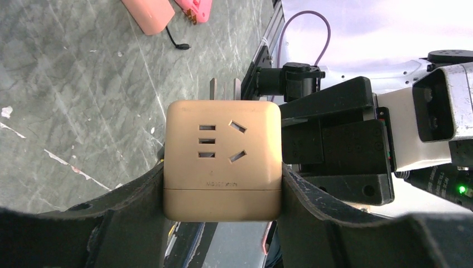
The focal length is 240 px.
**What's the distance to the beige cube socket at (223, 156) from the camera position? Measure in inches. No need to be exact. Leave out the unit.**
4

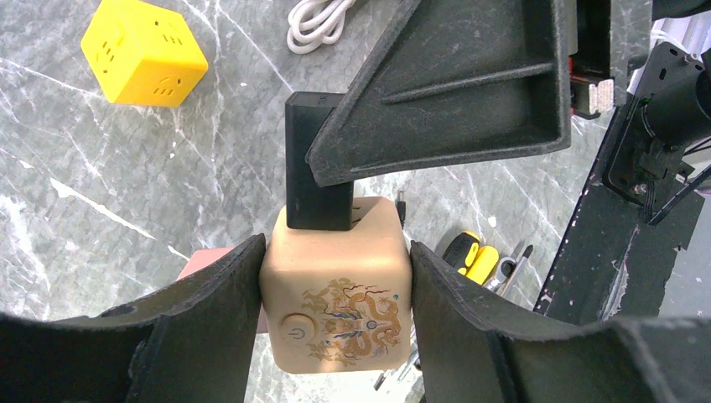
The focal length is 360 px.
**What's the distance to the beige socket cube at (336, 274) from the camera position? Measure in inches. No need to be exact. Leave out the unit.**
5

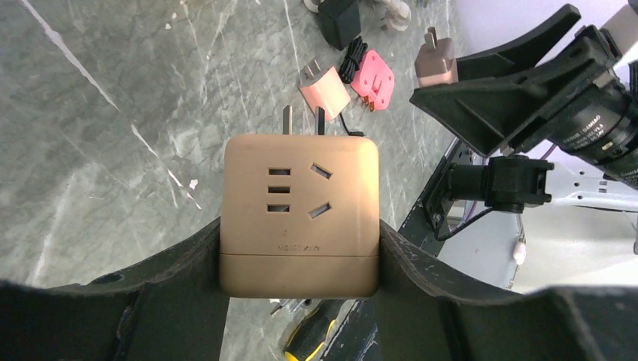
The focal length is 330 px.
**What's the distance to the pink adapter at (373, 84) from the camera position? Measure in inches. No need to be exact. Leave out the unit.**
16

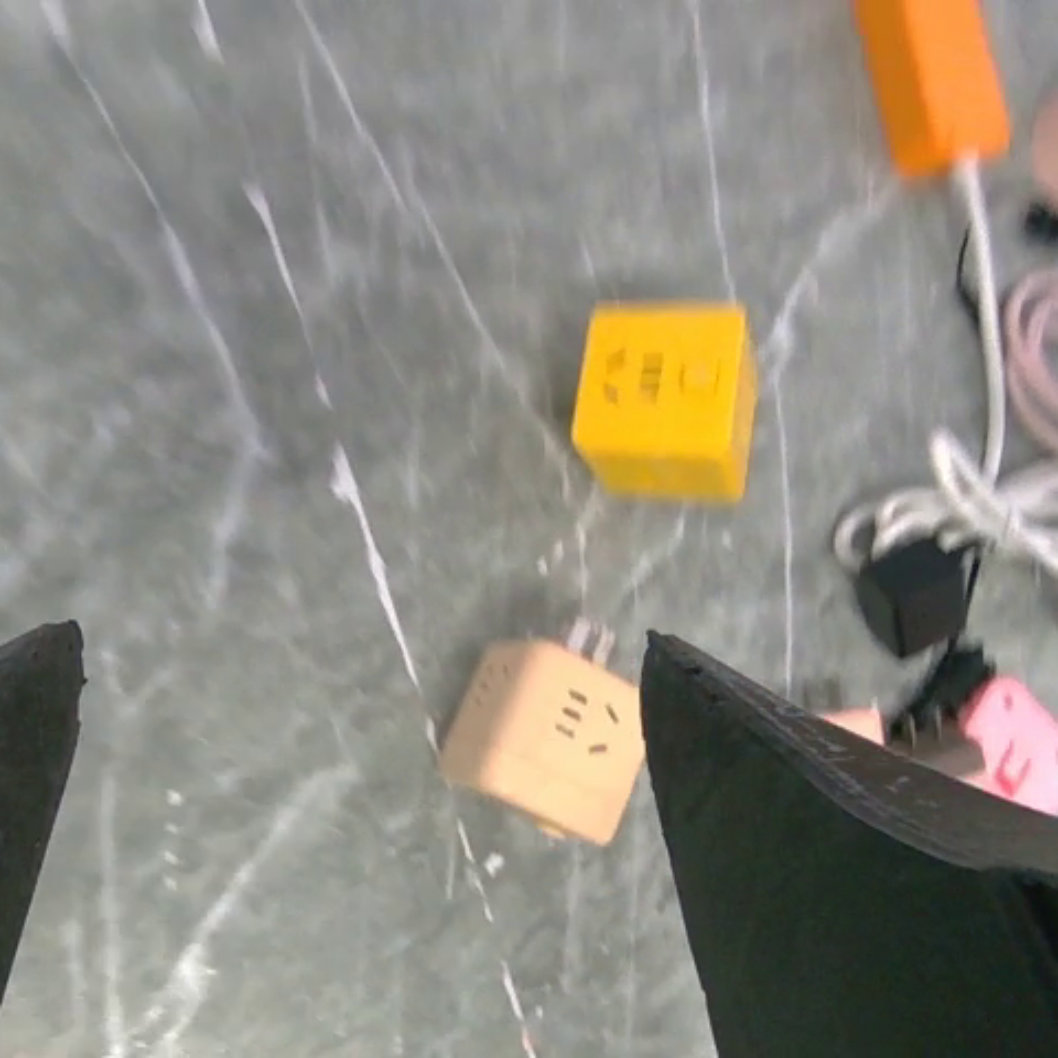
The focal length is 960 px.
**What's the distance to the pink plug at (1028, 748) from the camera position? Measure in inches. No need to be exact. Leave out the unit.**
18

